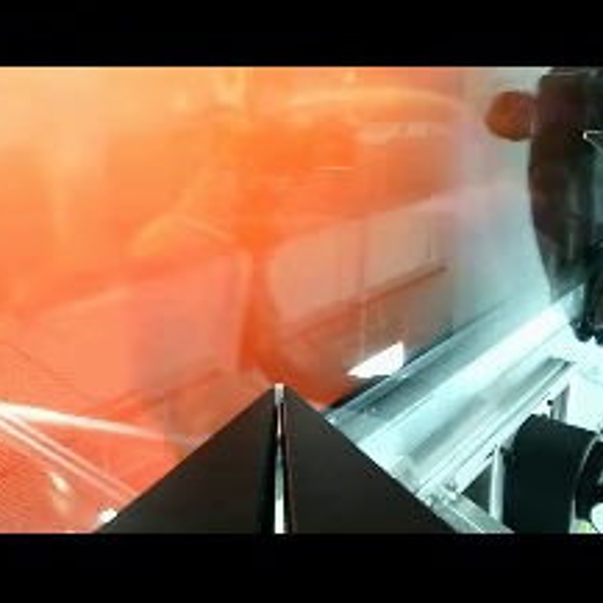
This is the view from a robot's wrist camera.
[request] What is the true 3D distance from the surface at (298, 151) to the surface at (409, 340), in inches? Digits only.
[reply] 8.8
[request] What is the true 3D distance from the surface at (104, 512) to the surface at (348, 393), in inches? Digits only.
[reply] 8.4
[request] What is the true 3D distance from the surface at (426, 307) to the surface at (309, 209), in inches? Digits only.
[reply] 7.6
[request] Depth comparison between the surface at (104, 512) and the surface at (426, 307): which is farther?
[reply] surface at (426, 307)
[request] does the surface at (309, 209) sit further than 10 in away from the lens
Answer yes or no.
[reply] yes
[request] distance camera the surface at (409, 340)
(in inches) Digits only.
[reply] 21.8
